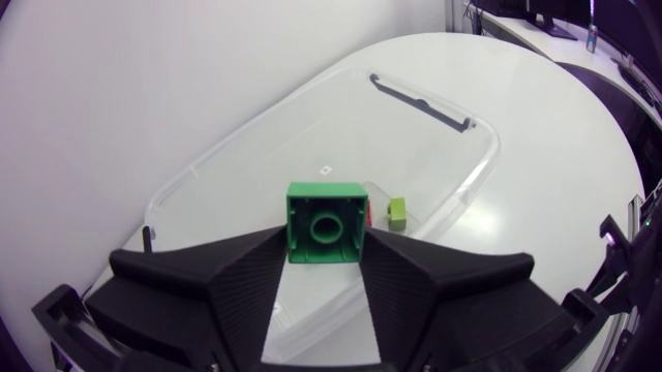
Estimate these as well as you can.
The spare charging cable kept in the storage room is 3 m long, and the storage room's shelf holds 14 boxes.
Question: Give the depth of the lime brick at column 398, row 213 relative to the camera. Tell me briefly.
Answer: About 27.3 centimetres.

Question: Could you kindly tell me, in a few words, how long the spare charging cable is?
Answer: 3 m

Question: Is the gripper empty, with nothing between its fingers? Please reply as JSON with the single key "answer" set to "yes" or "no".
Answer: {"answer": "no"}

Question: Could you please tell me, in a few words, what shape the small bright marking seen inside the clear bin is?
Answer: A diamond shape

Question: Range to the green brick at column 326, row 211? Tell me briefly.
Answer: The green brick at column 326, row 211 sits about 9.9 centimetres away.

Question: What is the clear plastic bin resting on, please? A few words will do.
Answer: A white table with rounded edges

